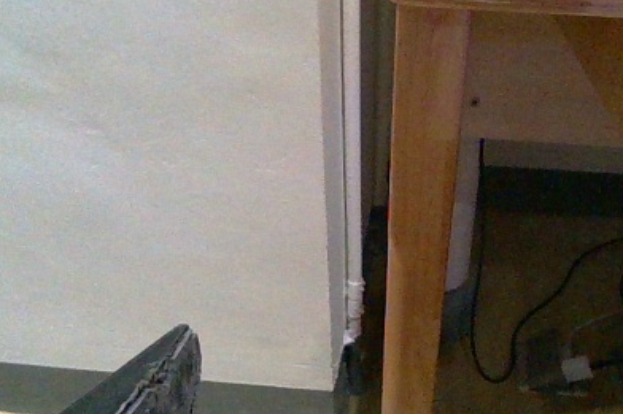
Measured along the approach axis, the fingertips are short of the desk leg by 0.25 meters.
